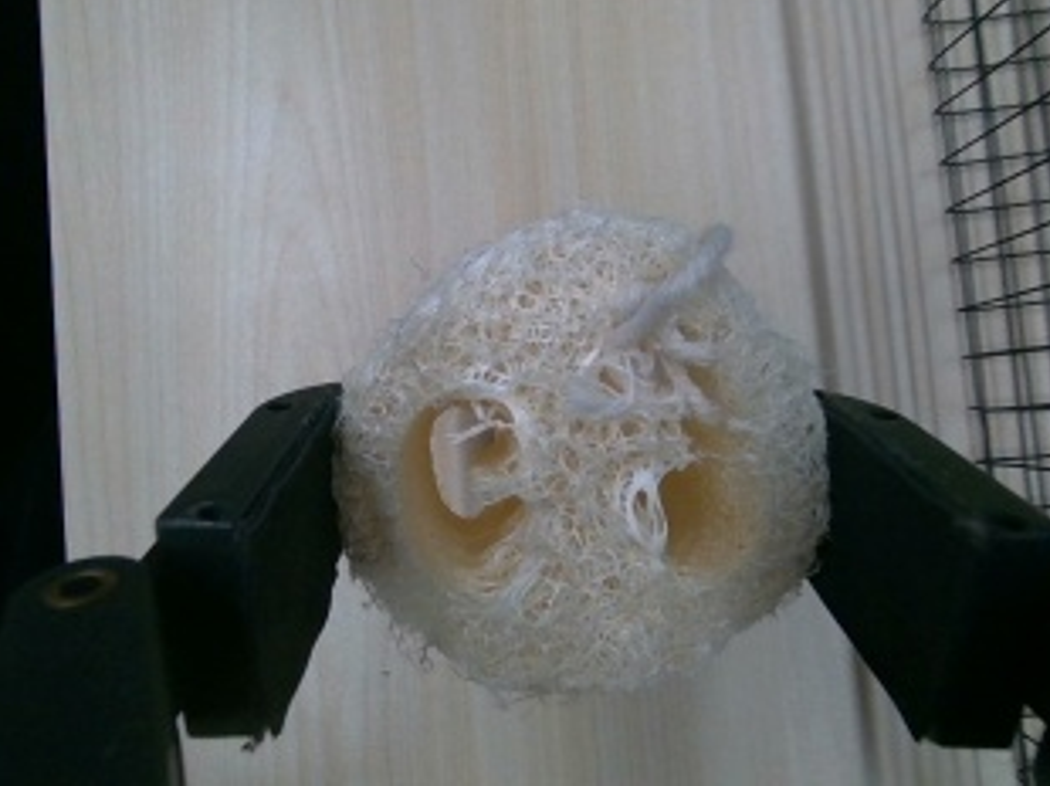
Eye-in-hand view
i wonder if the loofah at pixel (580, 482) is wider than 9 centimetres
no
